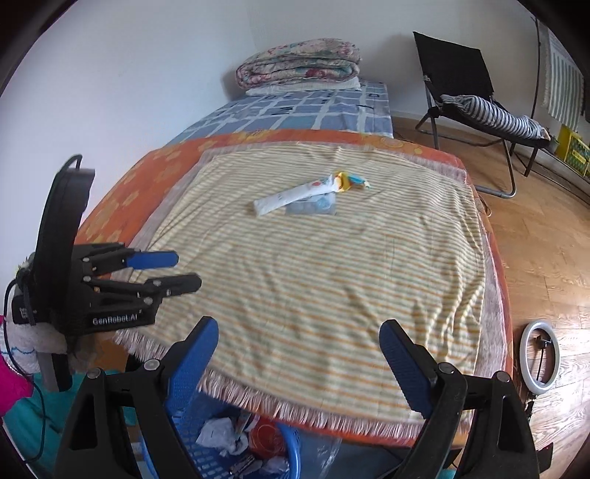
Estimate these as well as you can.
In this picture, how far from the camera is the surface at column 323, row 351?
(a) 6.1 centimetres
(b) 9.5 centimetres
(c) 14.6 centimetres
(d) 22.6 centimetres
(d) 22.6 centimetres
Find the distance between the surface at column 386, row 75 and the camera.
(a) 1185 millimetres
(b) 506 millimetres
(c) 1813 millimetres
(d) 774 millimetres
(a) 1185 millimetres
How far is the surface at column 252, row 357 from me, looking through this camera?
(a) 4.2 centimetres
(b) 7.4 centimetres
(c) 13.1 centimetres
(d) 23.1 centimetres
(d) 23.1 centimetres
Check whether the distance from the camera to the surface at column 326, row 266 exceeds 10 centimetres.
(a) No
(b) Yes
(b) Yes
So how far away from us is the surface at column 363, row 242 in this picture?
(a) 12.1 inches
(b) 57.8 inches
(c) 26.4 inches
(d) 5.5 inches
(a) 12.1 inches
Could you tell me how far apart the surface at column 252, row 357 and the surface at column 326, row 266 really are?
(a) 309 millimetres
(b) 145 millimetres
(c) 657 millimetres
(b) 145 millimetres
